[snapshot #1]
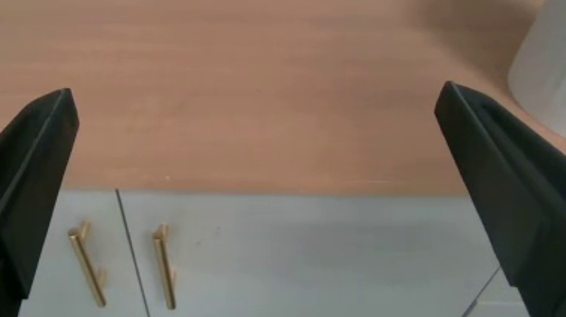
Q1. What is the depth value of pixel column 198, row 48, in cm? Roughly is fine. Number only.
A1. 49

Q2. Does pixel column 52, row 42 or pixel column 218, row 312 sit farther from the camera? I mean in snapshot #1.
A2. pixel column 218, row 312

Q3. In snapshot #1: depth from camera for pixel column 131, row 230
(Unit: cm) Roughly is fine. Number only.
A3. 44

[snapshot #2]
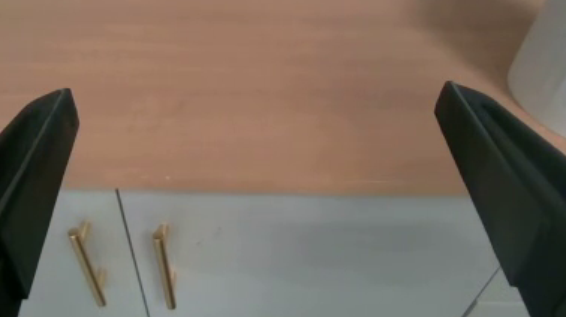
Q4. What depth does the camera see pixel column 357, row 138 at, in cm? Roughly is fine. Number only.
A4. 42

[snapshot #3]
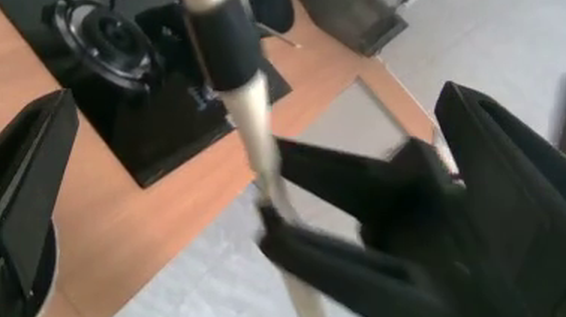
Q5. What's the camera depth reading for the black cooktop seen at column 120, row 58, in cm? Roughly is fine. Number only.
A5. 67

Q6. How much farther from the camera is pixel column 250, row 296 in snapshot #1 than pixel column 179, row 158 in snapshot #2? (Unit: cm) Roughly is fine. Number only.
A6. 18

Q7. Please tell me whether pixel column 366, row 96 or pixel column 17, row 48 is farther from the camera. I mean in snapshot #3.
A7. pixel column 366, row 96

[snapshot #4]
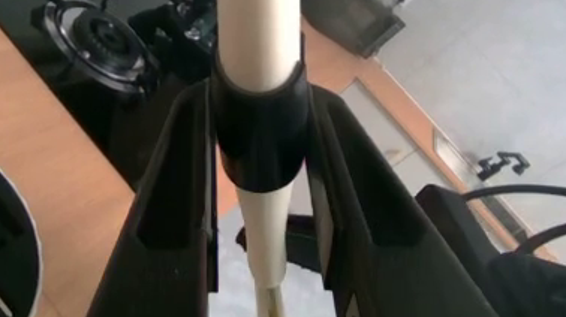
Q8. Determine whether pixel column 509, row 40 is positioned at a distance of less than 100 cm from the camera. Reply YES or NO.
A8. NO

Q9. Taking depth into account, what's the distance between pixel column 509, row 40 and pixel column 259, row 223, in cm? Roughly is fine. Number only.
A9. 173

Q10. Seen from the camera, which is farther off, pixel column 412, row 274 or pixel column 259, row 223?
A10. pixel column 259, row 223

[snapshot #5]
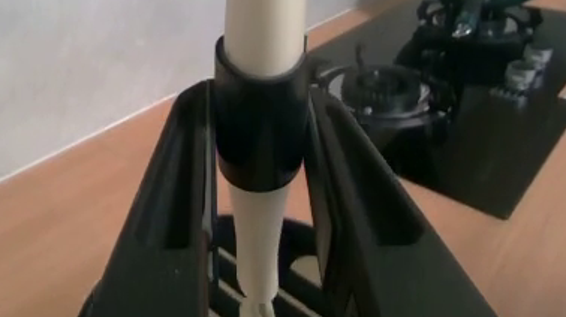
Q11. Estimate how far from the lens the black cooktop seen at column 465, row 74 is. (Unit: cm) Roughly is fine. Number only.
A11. 71

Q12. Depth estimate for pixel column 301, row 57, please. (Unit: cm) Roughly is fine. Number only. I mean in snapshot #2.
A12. 50

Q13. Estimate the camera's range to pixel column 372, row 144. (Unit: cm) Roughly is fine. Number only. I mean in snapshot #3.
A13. 155

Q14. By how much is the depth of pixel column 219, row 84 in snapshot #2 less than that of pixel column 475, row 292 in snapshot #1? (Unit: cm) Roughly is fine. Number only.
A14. 13

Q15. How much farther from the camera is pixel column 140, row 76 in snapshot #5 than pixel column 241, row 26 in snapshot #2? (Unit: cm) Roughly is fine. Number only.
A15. 14

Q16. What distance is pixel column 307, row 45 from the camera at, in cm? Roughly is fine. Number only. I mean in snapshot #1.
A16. 51

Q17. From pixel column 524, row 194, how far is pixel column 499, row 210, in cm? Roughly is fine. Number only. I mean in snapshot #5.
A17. 5

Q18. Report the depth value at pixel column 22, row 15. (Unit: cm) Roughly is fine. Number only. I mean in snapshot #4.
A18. 58

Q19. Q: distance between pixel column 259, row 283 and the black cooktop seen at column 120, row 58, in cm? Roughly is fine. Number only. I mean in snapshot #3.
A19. 129

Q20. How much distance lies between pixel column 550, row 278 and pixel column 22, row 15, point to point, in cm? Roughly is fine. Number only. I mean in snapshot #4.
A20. 63

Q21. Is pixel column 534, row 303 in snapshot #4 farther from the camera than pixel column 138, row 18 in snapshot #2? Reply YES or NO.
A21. NO

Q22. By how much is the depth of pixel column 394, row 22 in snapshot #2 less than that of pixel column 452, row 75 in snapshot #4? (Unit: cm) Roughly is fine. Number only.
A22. 116

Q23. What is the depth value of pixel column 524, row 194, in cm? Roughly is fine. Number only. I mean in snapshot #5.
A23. 54

